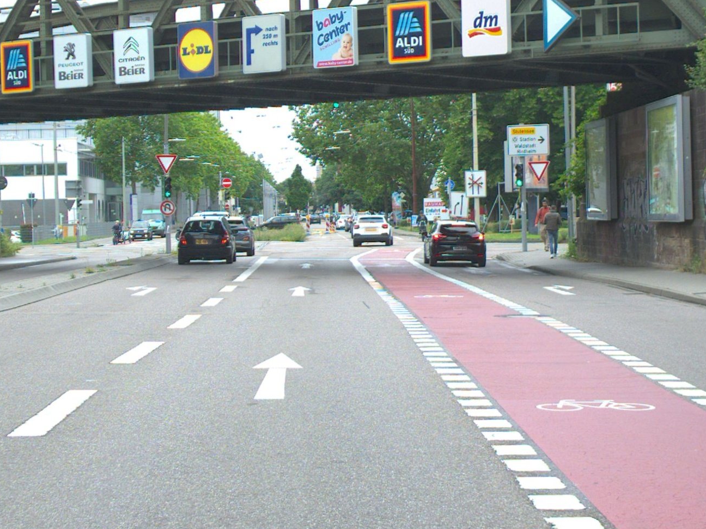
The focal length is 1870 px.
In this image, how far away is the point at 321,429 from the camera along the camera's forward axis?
13013mm

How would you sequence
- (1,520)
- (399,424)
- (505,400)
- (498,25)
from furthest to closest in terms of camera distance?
(498,25), (505,400), (399,424), (1,520)

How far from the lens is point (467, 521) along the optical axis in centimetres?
914

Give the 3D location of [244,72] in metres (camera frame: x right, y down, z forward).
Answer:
(-2.85, -5.03, 49.13)

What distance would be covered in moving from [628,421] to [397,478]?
10.7 feet

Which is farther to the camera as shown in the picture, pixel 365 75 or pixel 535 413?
pixel 365 75

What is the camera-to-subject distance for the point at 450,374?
56.5 feet

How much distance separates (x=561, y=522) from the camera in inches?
361

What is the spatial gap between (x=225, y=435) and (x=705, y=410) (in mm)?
3808

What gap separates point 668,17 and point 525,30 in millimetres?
3322

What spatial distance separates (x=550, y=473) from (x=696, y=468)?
35.1 inches

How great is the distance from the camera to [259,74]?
49.0 meters

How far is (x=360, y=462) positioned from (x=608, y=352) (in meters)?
8.87

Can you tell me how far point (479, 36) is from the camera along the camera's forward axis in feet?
147

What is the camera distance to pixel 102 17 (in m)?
52.2

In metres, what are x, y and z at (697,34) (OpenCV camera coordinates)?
(7.73, -5.14, 42.00)

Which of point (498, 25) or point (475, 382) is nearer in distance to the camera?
point (475, 382)

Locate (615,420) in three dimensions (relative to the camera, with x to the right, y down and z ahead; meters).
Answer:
(1.88, 1.11, 13.41)

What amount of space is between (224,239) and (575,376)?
4274 centimetres

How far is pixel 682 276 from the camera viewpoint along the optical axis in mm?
38949

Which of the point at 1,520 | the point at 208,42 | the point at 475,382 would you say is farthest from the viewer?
the point at 208,42

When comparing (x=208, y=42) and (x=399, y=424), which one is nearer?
(x=399, y=424)

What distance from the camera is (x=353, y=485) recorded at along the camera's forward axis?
1031 centimetres
